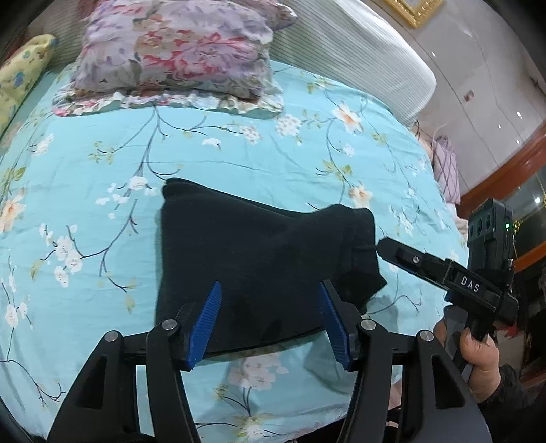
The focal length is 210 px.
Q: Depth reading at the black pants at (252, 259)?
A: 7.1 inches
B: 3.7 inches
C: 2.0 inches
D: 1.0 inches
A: A
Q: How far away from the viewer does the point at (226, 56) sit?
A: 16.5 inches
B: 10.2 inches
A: B
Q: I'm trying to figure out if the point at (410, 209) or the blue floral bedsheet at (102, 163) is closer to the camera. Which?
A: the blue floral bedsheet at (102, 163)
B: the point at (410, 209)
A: A
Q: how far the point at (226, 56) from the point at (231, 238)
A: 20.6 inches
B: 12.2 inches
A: B
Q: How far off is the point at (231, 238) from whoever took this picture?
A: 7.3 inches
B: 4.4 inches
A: A
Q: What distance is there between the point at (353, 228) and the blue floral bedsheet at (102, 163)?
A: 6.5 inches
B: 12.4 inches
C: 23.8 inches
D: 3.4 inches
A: B
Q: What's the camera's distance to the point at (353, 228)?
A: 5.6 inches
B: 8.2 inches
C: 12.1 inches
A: B
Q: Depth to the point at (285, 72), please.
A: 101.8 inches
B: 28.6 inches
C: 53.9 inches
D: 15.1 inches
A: D
